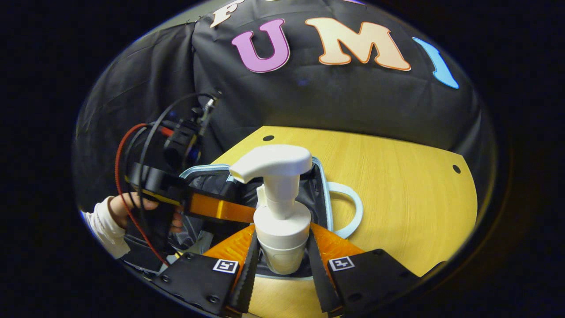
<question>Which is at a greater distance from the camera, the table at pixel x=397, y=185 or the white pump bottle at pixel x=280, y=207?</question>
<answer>the table</answer>
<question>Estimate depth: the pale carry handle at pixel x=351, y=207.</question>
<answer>approximately 28 cm</answer>
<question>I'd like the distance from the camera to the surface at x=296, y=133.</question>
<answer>approximately 64 cm</answer>
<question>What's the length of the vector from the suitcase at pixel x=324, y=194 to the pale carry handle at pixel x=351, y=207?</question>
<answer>approximately 9 cm</answer>
